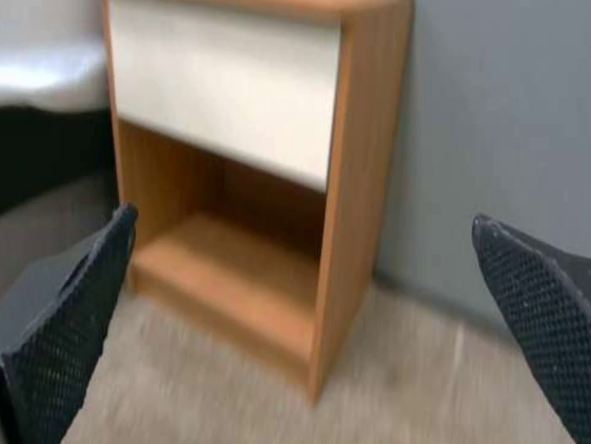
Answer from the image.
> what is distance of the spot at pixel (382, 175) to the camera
~68.8 centimetres
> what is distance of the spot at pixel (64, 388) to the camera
~8.3 centimetres
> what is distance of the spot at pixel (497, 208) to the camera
~66.8 centimetres
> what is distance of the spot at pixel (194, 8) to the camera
~47.3 centimetres
